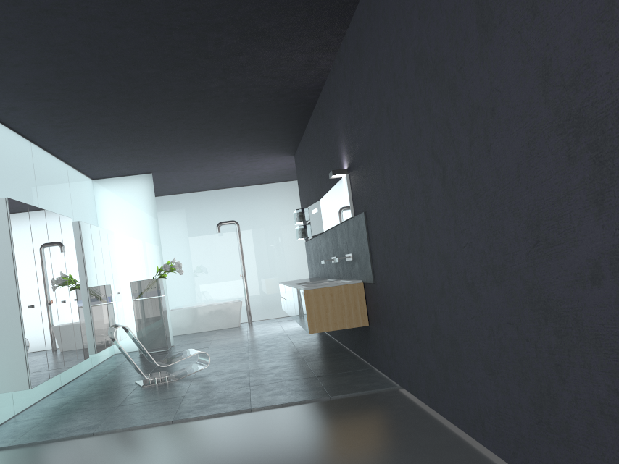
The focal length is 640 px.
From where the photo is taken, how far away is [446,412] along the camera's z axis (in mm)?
4955

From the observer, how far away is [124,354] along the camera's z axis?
8.91 metres

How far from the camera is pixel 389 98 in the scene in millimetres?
5542

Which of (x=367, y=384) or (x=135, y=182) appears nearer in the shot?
(x=367, y=384)

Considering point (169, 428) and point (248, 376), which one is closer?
point (169, 428)

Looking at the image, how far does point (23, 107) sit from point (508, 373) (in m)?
6.96

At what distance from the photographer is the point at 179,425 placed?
6128 mm

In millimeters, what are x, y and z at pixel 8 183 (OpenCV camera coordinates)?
(-4032, -648, 8646)

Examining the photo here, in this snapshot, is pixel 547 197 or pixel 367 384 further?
pixel 367 384

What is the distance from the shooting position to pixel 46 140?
391 inches

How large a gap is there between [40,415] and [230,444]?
3487mm

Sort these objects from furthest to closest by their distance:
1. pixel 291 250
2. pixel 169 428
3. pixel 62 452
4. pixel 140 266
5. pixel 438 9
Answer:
1. pixel 291 250
2. pixel 140 266
3. pixel 169 428
4. pixel 62 452
5. pixel 438 9

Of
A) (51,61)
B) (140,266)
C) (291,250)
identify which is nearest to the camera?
(51,61)

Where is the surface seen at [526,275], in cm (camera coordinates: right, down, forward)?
(110, 22, 326)

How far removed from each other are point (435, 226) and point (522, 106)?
1694mm

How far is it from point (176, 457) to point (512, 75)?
373 centimetres

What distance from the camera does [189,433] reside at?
572 cm

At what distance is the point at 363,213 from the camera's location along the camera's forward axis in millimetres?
7187

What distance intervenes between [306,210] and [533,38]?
385 inches

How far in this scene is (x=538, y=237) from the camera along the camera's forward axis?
3087 mm

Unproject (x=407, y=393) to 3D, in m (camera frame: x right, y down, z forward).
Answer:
(0.96, 1.58, 6.22)

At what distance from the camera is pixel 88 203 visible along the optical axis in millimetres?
13148

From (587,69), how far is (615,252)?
0.72 meters
